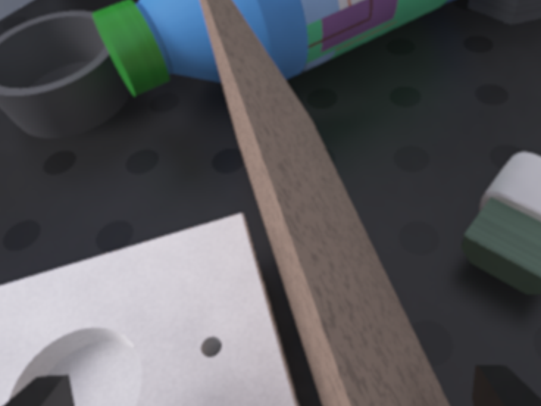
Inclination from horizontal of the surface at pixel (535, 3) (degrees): 90°
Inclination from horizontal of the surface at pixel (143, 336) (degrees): 0°
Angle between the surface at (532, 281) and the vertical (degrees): 1°
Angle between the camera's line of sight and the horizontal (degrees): 52°
